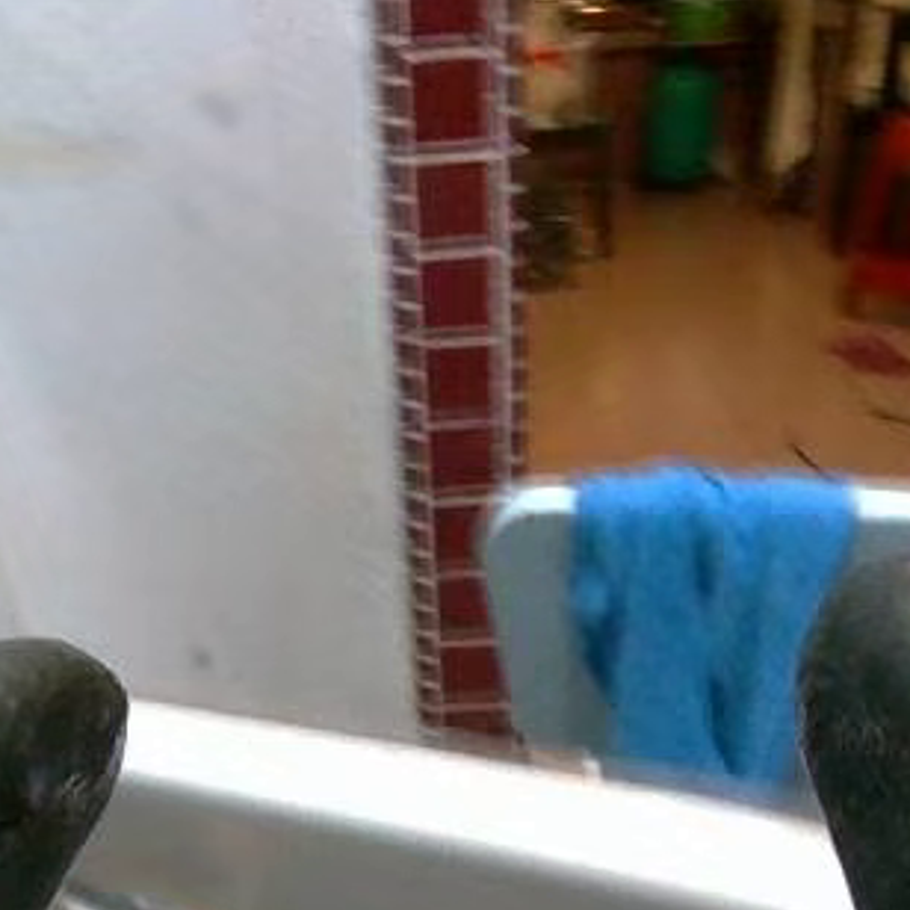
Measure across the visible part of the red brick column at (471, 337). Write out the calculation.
Real size ≈ 7.3 cm
Edge pixels: (393, 341), (520, 336)
Size in the image = √((520 − 393)² + (341 − 336)²) = 127 px
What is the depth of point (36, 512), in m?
0.80
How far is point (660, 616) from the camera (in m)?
0.62
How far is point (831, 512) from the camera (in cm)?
58.4
